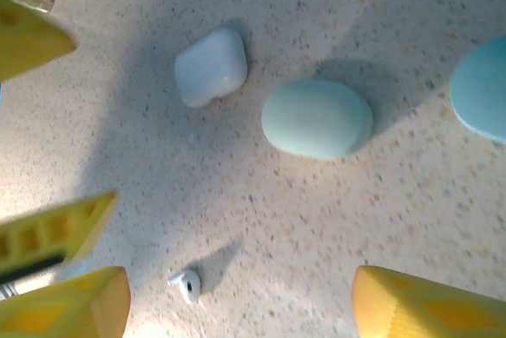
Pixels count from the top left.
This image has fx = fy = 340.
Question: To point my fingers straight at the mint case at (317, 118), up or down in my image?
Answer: up

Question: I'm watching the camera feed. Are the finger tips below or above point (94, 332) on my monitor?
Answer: Above

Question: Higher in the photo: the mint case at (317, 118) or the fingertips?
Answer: The mint case at (317, 118)

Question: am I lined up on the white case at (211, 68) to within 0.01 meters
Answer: No

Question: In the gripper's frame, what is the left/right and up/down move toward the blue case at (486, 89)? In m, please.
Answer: 0.096 right and 0.038 up

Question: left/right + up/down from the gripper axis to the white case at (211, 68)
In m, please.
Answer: 0.019 left and 0.025 up

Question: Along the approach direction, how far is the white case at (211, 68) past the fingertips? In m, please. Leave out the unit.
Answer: 0.165

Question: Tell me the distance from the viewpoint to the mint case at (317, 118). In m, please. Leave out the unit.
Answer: 0.173

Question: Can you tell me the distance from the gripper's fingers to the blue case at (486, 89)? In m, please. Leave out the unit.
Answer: 0.120

